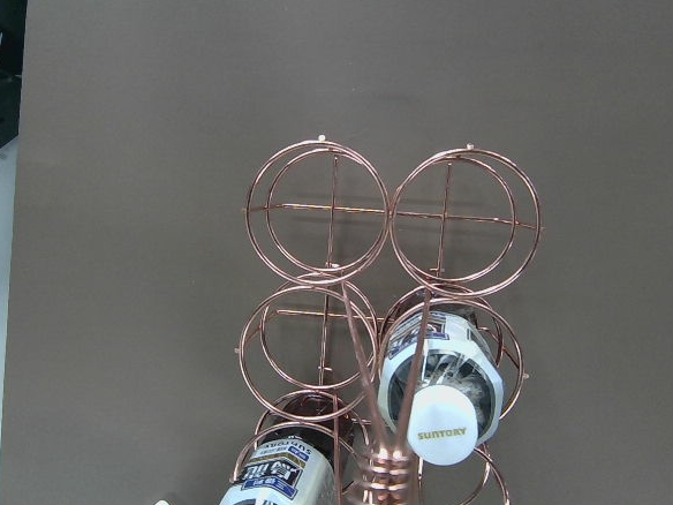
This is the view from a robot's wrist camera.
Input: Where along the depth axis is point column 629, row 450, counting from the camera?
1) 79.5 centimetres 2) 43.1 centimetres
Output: 2
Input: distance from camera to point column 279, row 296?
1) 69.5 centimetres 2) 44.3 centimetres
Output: 2
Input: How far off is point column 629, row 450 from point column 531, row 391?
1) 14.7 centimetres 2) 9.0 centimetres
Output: 2
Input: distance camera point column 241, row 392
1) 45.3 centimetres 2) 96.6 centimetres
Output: 1
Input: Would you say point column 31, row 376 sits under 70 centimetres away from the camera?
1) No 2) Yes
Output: 2
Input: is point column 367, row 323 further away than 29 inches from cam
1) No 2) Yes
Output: 1
